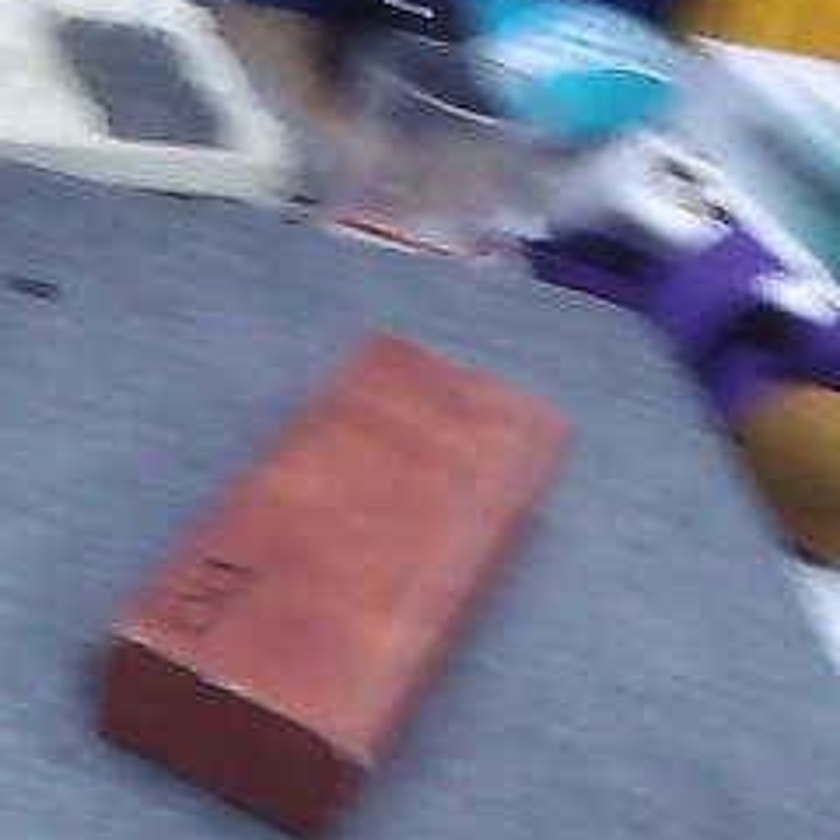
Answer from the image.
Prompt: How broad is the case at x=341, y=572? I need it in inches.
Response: 2.7 inches

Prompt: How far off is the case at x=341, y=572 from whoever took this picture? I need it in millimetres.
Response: 378 millimetres

